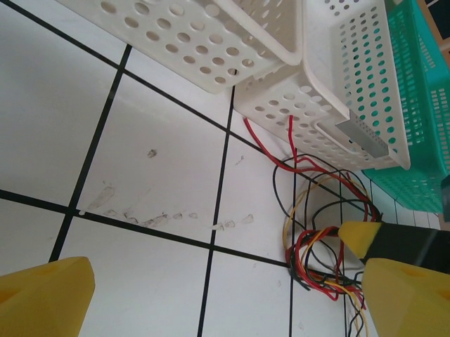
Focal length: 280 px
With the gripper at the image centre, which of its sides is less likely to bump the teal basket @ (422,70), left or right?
left
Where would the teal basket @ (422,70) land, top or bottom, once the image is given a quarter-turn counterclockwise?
top
